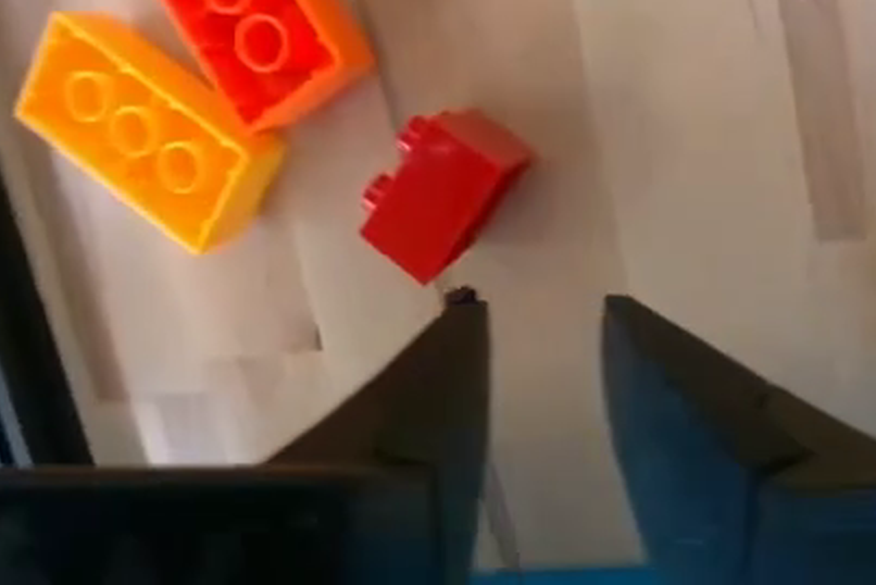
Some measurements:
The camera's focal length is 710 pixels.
The picture puts the small red block at a depth of 14.7 cm.
The alignment correction needed for the small red block in the tool frame is 1.9 cm to the left and 0.7 cm up.
